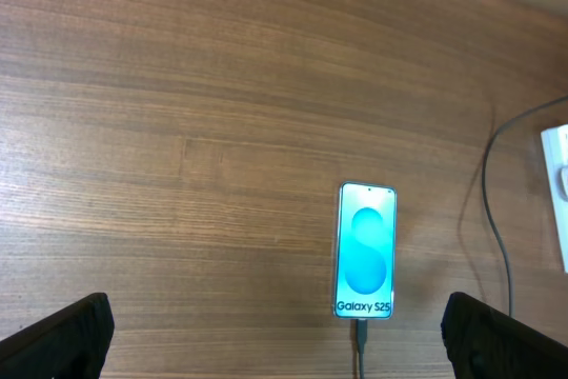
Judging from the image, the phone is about 14.6 cm long.
